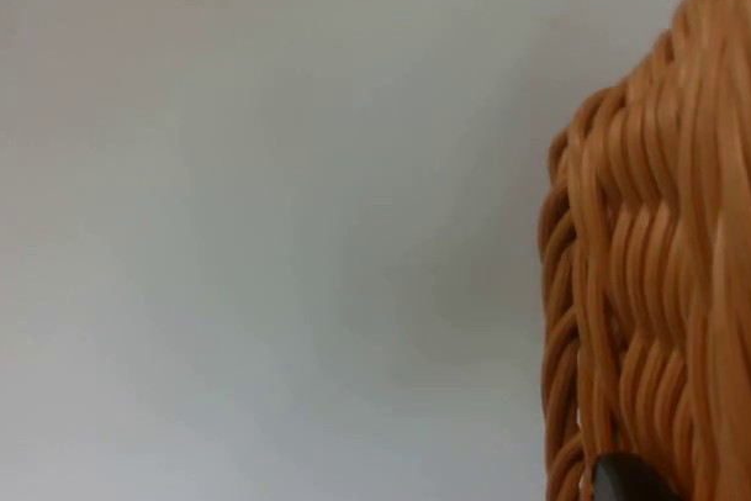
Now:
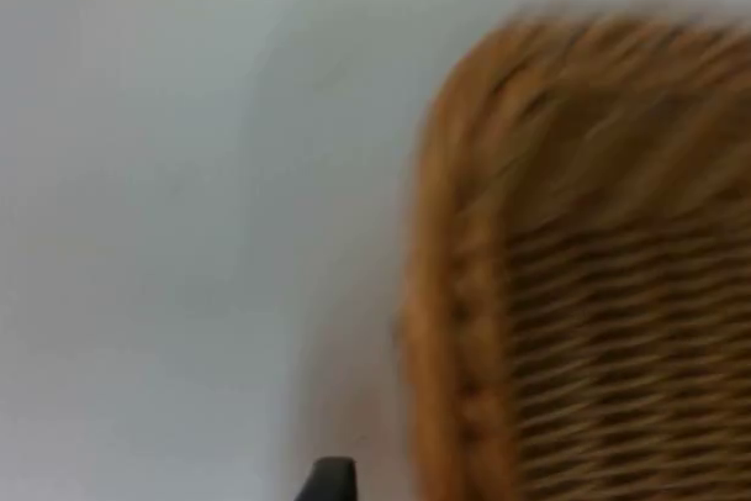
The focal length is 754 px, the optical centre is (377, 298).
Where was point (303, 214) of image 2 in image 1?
[470, 303]
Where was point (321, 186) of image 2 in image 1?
[483, 289]
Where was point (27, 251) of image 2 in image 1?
[321, 293]
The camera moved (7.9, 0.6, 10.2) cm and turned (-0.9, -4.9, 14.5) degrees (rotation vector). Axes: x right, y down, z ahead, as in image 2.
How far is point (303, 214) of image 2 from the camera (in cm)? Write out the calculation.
Match in image 1: (470, 303)
Lens distortion: small
With the camera's turn undone = (470, 303) rotated by (0.9, 4.9, -14.5) degrees = (532, 259)
Parallax in x = 532 - 303 = 229 px
Pixels from centre = 532 - 377 = 155 px
Depth = (focal length * move right - pixels from centre * move ahead) / parallax = (754 * 7.9 - 155 * 10.2) / 229 = (5956.6 - 1581) / 229 = 4375.6 / 229 = 19.1 cm
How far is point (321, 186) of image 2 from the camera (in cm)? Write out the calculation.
Match in image 1: (483, 289)
Lens distortion: small
With the camera's turn undone = (483, 289) rotated by (0.9, 4.9, -14.5) degrees = (542, 242)
Parallax in x = 542 - 321 = 221 px
Pixels from centre = 542 - 377 = 165 px
Depth = (focal length * move right - pixels from centre * move ahead) / parallax = (754 * 7.9 - 165 * 10.2) / 221 = (5956.6 - 1683) / 221 = 4273.6 / 221 = 19.3 cm
